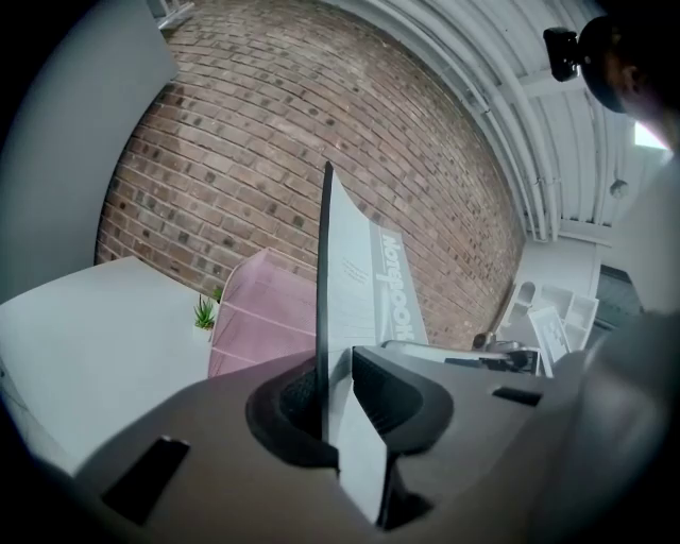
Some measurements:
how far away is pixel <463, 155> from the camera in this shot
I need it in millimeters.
742 mm
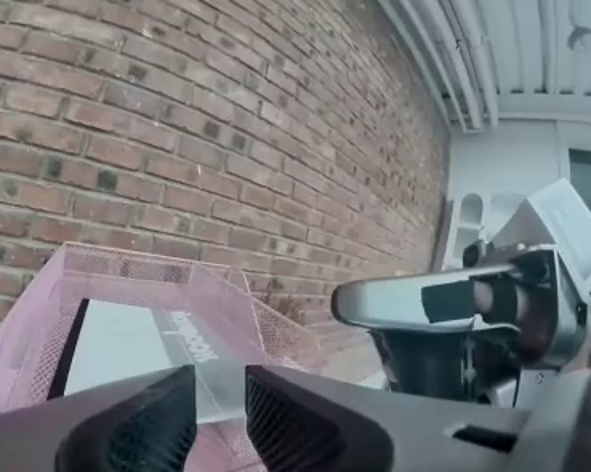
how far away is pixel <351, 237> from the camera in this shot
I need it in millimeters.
1017 mm
